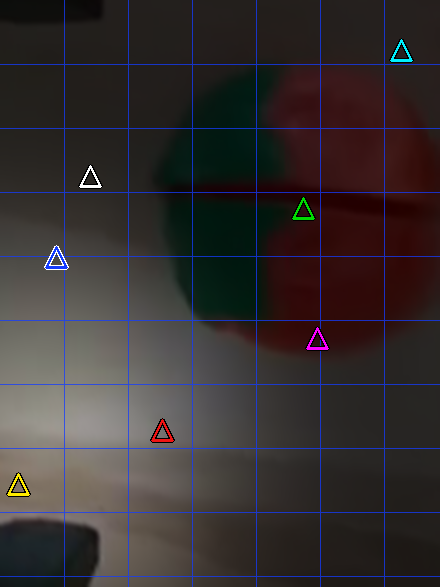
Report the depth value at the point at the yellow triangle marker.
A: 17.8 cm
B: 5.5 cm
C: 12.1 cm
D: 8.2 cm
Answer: A
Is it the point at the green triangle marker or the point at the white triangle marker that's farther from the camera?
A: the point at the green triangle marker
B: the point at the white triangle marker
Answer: B
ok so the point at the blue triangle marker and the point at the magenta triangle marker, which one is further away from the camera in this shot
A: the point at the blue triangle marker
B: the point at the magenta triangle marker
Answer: A
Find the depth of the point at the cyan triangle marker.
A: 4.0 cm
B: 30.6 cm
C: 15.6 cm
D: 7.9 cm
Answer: C
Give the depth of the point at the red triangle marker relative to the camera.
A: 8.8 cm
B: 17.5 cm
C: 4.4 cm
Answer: B
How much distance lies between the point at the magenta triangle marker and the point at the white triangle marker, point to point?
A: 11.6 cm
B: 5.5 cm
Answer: B
